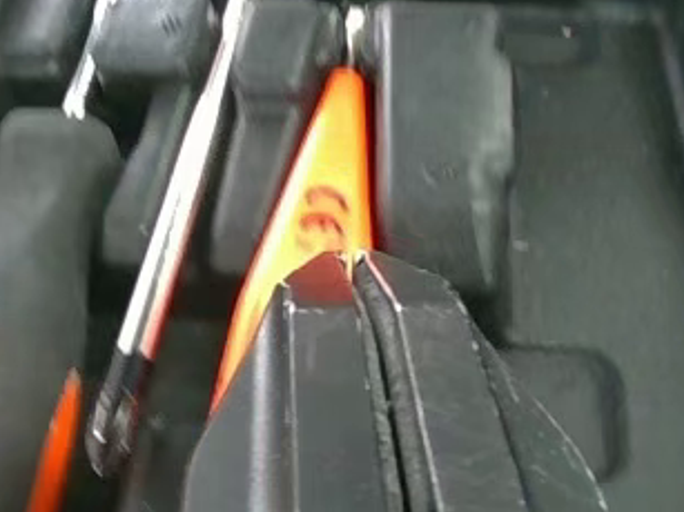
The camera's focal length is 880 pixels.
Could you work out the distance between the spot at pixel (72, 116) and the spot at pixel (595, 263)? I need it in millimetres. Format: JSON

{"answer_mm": 80}

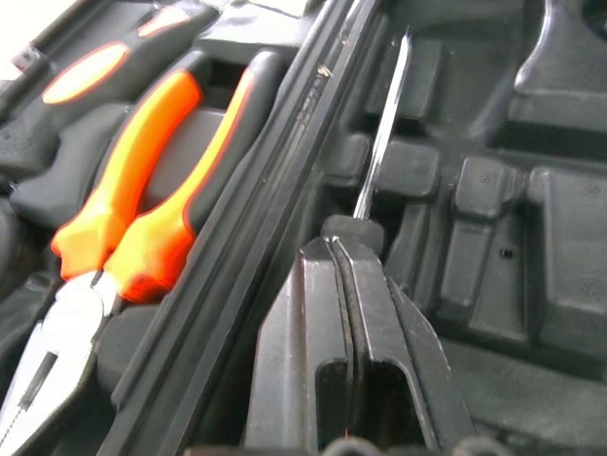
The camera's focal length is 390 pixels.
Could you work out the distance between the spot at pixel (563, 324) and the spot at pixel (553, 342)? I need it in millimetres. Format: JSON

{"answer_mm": 5}

